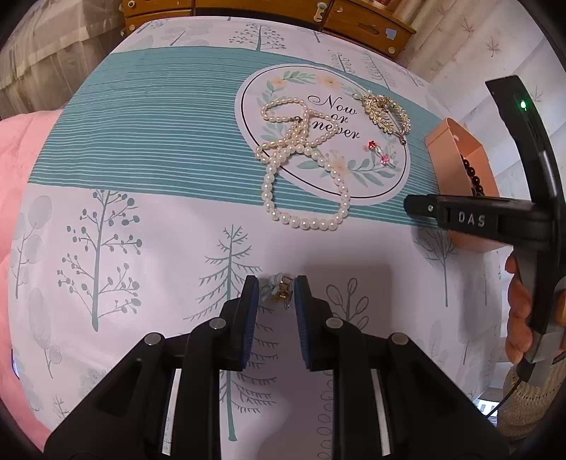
### From the camera, how far is the patterned bedspread near (141, 159)?
147 millimetres.

### From the camera, how far is the point at (298, 205)?
163 millimetres.

### From the camera, how far is the small pale-blue flower earring near (277, 288)?
140 millimetres.

### From the camera, how far is the point at (430, 363)?
49 millimetres.

### From the camera, how far is the point at (332, 46)?
281 millimetres.

### From the camera, how far is the point at (250, 77)?
202 millimetres.

### how much behind the point at (258, 206) is the point at (437, 138)
61 millimetres.

### Please tell me the depth of the point at (326, 235) as seen from the camera.
160 millimetres.

